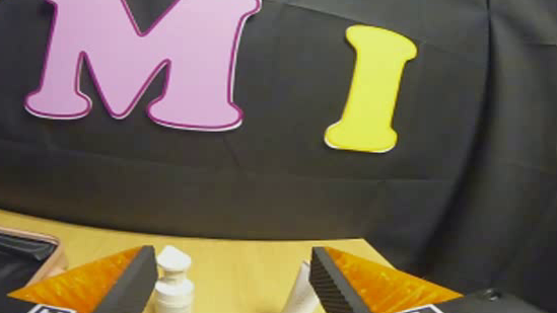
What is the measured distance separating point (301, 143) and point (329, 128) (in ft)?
0.21

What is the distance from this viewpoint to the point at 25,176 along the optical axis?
0.45 metres

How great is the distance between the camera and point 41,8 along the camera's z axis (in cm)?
33.8

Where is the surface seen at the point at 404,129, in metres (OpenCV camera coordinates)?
(0.285, -0.067, 0.642)

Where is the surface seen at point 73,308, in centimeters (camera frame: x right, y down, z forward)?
(-6.5, 5.9, 7.1)

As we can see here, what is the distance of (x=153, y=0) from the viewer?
409 mm

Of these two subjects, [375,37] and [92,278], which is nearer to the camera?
[92,278]

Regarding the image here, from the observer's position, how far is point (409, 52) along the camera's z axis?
0.57 meters

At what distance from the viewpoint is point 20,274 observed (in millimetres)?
317

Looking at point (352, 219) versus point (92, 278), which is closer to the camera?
point (92, 278)

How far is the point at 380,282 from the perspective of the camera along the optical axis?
0.355ft

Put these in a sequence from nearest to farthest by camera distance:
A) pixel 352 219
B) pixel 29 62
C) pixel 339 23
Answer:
pixel 29 62, pixel 339 23, pixel 352 219

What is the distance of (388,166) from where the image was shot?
2.197 ft

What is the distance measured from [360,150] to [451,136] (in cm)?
29.5

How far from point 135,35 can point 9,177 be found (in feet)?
1.38

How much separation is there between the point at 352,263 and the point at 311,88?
1.521 ft

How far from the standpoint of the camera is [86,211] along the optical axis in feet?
1.71

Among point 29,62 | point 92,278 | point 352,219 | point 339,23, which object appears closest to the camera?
point 92,278

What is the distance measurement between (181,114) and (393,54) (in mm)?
440

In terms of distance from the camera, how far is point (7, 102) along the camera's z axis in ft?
1.22

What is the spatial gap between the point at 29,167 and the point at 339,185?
2.101ft

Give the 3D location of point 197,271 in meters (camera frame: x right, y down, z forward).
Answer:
(-0.143, 0.245, 0.518)

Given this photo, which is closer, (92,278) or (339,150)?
(92,278)
